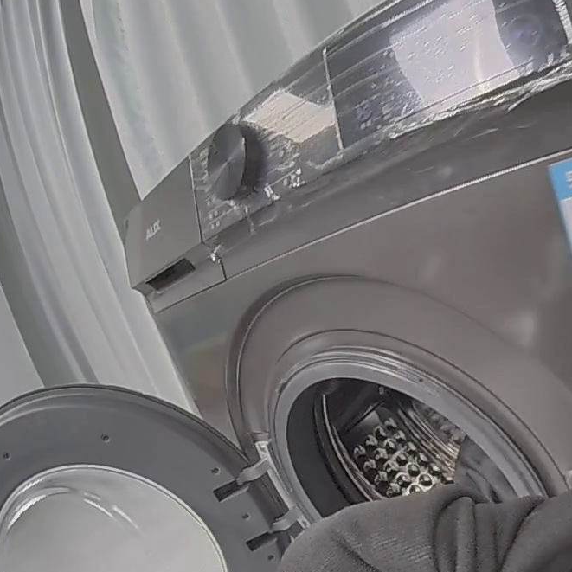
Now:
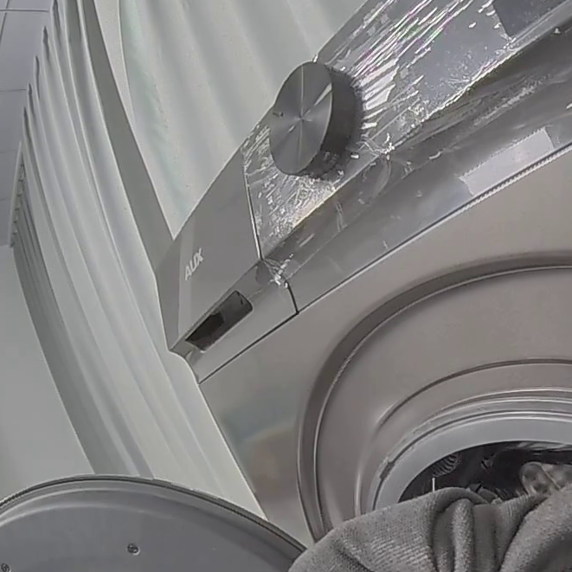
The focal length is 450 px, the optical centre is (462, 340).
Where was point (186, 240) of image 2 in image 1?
[147, 210]
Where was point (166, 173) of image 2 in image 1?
[123, 94]
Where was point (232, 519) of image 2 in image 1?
[179, 419]
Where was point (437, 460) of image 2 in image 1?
[312, 384]
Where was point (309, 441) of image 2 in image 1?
[234, 365]
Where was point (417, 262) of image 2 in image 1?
[297, 264]
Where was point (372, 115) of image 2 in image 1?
[271, 167]
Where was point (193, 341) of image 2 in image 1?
[152, 283]
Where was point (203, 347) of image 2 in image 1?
[159, 288]
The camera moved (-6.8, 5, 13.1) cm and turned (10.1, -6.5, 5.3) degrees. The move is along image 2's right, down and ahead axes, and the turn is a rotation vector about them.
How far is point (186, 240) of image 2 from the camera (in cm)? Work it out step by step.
In image 1: (147, 210)
Lens distortion: too large to triangulate
Depth by eye ≈ 33.2 cm
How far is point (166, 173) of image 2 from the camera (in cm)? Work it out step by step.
In image 1: (123, 94)
Lens distortion: too large to triangulate
Depth by eye ≈ 117.9 cm
